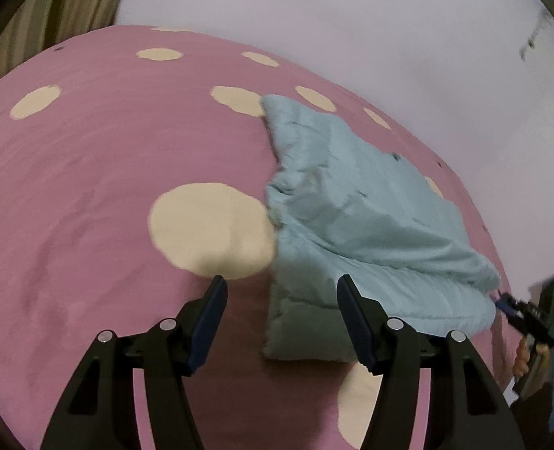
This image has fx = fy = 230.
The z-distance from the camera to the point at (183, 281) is 14.2 centimetres.
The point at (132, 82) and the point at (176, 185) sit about 24.9 centimetres from each other.
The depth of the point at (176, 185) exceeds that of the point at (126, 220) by 3.9 centimetres.
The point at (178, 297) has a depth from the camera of 13.4 centimetres.
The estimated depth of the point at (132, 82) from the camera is 25.2 centimetres.
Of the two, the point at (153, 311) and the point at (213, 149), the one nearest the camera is the point at (153, 311).
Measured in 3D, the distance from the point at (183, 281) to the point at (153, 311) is 3.0 centimetres.
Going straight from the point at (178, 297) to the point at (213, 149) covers 16.4 centimetres.
